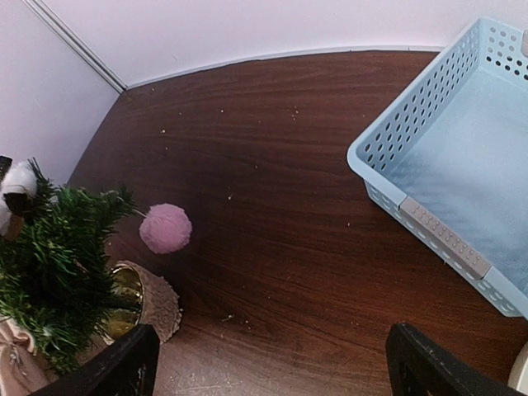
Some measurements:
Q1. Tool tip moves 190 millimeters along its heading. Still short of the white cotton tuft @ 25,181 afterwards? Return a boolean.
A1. False

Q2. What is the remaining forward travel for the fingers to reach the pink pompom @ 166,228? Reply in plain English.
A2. Measured along the approach axis, the fingertips are short of the pink pompom @ 166,228 by 20.2 centimeters.

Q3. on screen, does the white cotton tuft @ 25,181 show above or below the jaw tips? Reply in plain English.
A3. The white cotton tuft @ 25,181 appears above the jaw tips in the shot.

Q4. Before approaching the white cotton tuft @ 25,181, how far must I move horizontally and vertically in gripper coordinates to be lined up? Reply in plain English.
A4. Aligning the claw with the white cotton tuft @ 25,181 in the gripper's own frame takes 19.6 centimeters to the left and 3.2 centimeters up.

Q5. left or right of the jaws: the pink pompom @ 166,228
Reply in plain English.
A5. Relative to the gripper, the pink pompom @ 166,228 is on the left.

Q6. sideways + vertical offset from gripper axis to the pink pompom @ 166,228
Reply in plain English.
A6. In the gripper's own frame, pointing the fingers straight at the pink pompom @ 166,228 calls for a shift of 11.9 centimeters to the left and 7.0 centimeters down.

